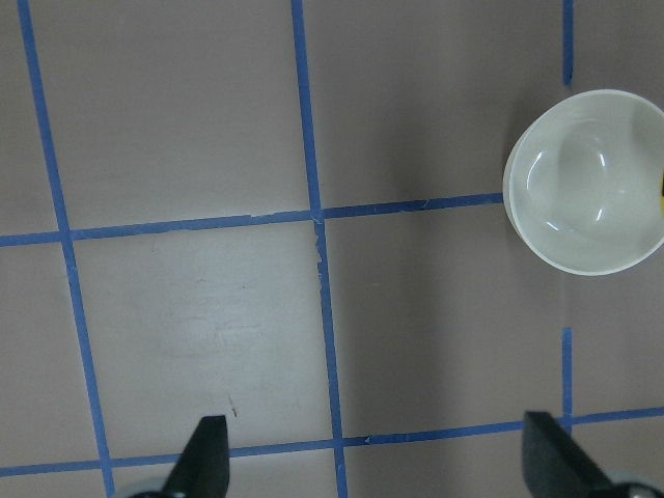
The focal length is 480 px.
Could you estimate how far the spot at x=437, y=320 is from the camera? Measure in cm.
~48.1 cm
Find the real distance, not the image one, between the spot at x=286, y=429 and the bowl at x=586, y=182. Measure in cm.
~38.5 cm
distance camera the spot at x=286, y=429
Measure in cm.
~49.6 cm
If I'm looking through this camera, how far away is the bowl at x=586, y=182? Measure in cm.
~46.1 cm
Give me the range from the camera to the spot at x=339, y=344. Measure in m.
~0.483 m
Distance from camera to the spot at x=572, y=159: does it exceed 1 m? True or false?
False
